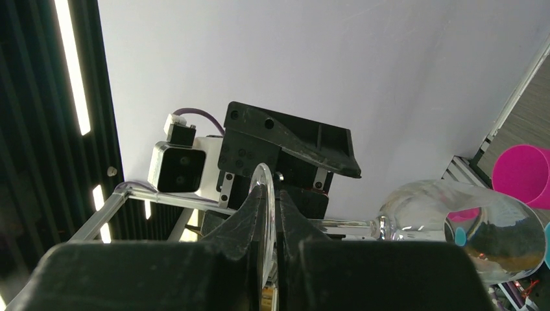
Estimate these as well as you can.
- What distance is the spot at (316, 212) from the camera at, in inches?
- 9 inches
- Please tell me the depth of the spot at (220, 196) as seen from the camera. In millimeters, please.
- 254 millimeters
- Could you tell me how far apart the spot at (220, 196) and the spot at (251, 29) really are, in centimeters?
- 47 centimeters
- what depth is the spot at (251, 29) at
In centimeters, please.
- 61 centimeters
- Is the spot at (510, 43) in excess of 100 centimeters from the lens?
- Nope
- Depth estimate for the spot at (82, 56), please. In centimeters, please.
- 197 centimeters
